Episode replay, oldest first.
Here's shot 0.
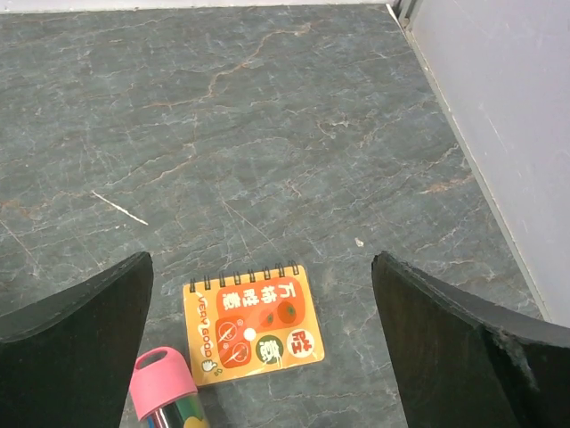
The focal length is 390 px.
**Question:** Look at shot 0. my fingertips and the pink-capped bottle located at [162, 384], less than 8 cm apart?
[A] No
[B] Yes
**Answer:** A

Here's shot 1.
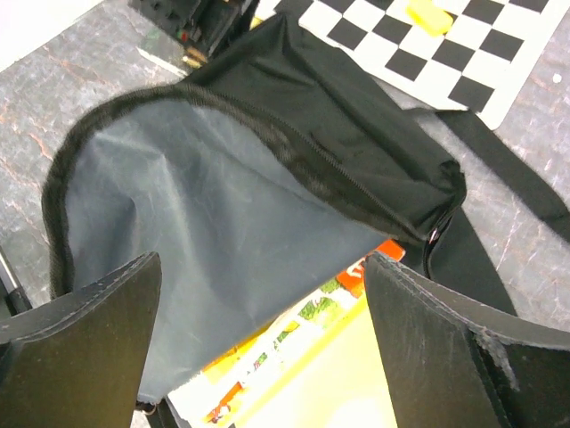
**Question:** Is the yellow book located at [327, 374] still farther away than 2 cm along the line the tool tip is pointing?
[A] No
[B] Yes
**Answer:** A

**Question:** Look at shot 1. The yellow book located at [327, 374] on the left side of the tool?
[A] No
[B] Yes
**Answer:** A

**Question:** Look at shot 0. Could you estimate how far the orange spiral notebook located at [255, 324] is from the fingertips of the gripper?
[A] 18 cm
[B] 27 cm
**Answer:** A

